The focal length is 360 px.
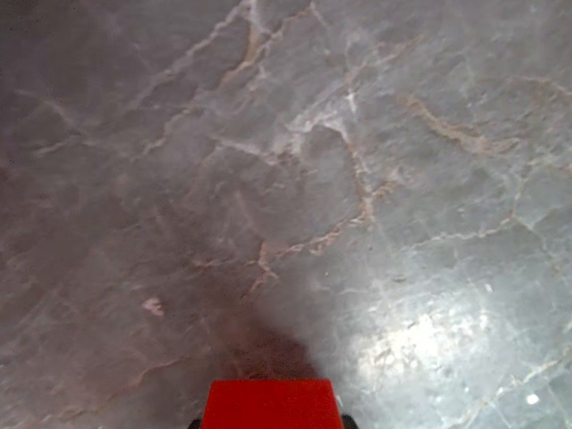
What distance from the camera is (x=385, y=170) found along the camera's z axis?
9.7 centimetres

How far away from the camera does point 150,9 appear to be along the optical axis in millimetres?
89

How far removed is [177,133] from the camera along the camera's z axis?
93mm

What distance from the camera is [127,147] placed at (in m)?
0.09

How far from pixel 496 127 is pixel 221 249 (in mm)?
78

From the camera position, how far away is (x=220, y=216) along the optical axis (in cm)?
9.6

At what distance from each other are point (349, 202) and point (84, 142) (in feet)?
0.23

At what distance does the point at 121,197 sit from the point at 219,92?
0.04 meters

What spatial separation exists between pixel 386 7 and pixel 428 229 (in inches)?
2.11

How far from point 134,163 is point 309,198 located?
1.85 inches

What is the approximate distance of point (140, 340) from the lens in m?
0.10

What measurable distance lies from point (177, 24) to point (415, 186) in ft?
0.24

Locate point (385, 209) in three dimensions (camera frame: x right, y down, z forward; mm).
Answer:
(26, -1, 98)

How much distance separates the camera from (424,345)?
4.05 inches

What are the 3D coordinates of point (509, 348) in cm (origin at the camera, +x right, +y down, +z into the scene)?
(6.4, 3.6, 10.4)

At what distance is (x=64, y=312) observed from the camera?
0.10 metres

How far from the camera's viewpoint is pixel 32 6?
0.288 ft

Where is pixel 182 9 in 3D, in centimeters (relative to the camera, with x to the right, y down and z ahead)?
(-2.6, -4.7, 9.0)
